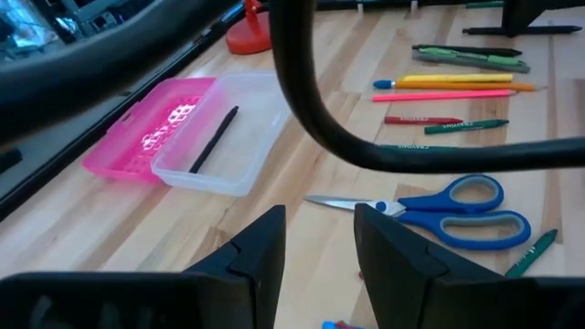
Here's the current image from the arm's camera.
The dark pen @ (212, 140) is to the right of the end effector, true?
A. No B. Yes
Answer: A
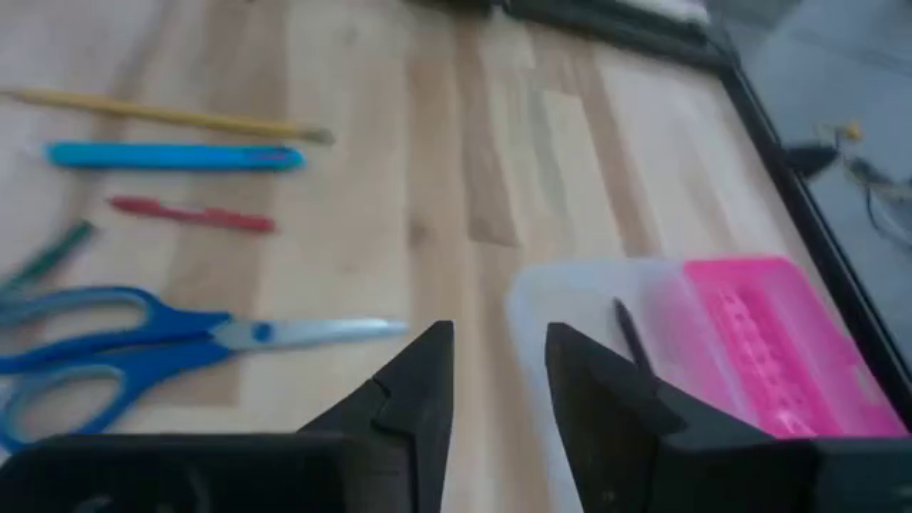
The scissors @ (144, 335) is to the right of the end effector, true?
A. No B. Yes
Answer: A
